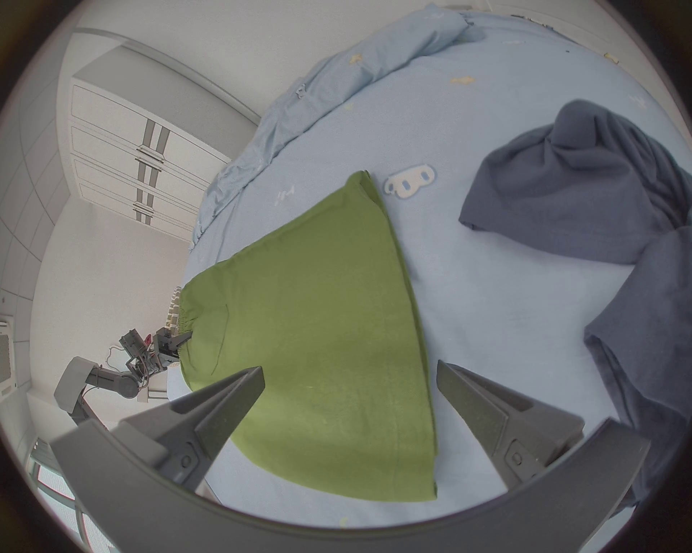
**Question:** The spot at pixel <295, 356> is how far from the camera, in millimeters? Roughly is fine. Just the number.
**Answer:** 167

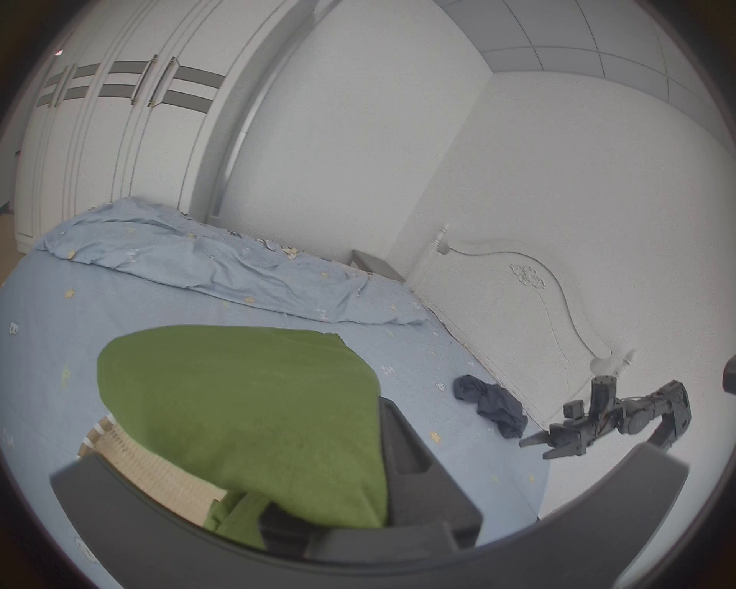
**Question:** The spot at pixel <460, 423> is how far from the camera, in millimeters? Roughly is fine. Just the number.
**Answer:** 525

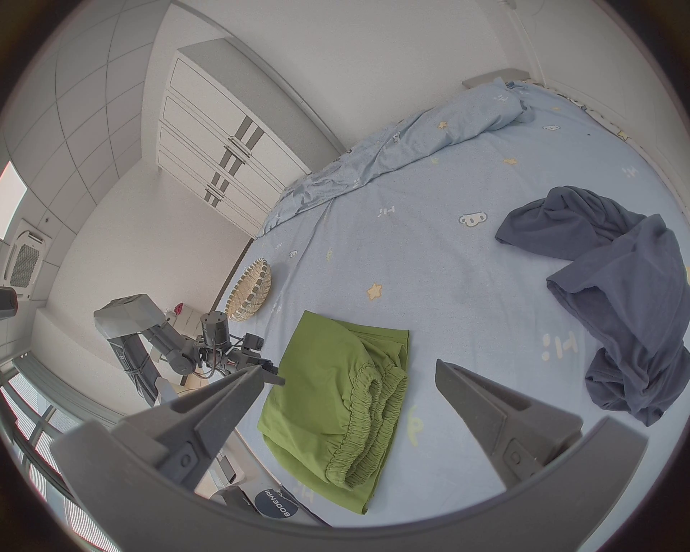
**Question:** The spot at pixel <322, 152> is how far from the camera, in millimeters? Roughly is fine. Just the number.
**Answer:** 1408

